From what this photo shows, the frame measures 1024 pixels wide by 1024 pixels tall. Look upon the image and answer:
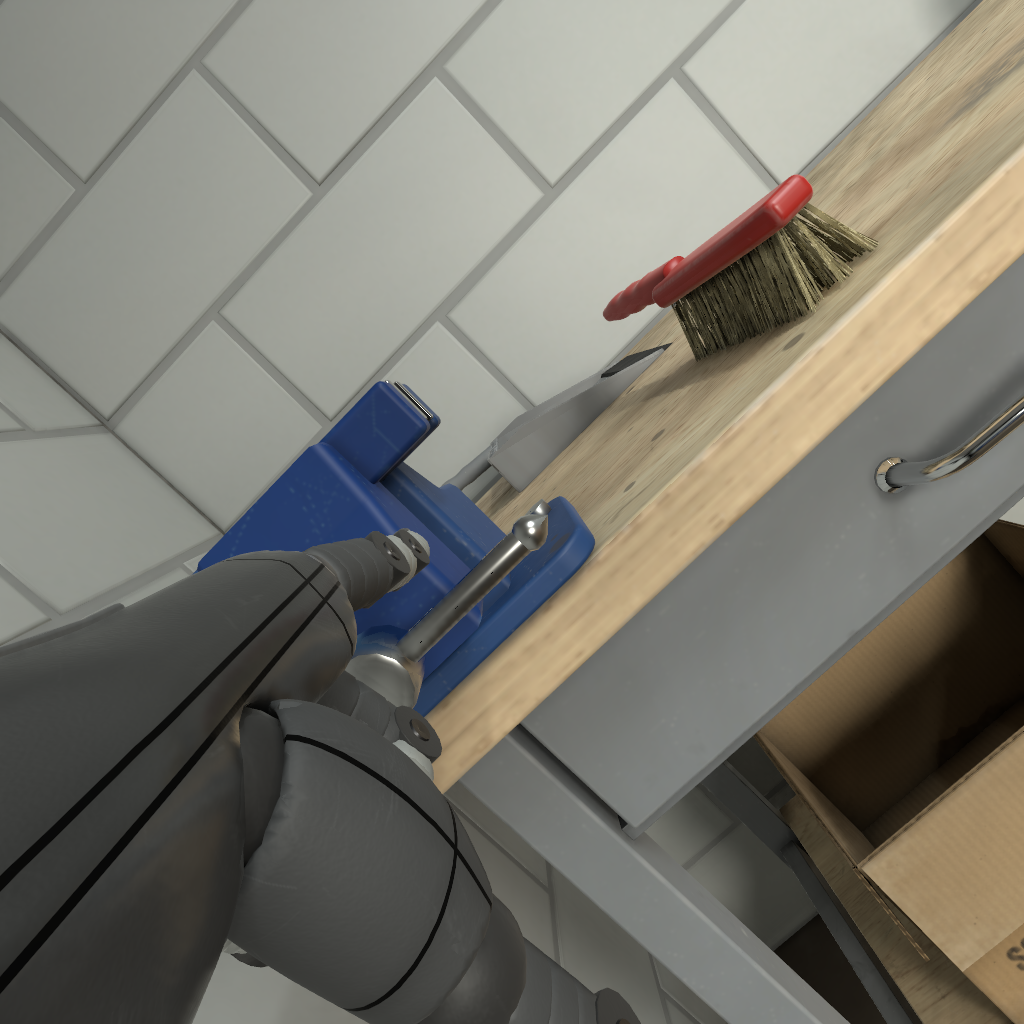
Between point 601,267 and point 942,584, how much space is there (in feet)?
1.973

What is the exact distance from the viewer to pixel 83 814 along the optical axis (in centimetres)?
5.1

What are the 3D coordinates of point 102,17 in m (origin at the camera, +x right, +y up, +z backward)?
(-0.532, 0.643, -0.867)

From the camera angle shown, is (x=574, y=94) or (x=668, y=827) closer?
(x=574, y=94)

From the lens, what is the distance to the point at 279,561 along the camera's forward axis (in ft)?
0.341

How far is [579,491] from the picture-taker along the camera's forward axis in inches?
18.33

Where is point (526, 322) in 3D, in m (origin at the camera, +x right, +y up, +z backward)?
(0.021, 0.268, -0.944)

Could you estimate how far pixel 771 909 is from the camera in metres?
1.116

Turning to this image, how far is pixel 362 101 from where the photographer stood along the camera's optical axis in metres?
0.890

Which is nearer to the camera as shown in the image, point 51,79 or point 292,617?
point 292,617

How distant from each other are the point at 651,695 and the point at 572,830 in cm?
10.1

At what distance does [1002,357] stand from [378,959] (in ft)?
1.414

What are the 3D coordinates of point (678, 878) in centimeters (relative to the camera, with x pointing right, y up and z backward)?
(11.0, -24.3, -44.2)

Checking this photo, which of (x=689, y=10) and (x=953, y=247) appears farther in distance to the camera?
(x=689, y=10)

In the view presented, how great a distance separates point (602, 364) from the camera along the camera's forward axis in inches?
37.63

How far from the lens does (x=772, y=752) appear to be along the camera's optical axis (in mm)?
757

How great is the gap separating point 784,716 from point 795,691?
486 mm

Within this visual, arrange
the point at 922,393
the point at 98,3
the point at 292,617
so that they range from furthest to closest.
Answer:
the point at 98,3 → the point at 922,393 → the point at 292,617

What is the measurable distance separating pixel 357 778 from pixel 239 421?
0.977 meters

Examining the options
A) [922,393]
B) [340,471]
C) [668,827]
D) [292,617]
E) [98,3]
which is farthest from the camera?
[668,827]

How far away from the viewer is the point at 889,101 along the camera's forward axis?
815mm

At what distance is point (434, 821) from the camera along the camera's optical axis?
78 millimetres

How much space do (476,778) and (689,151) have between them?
866 millimetres
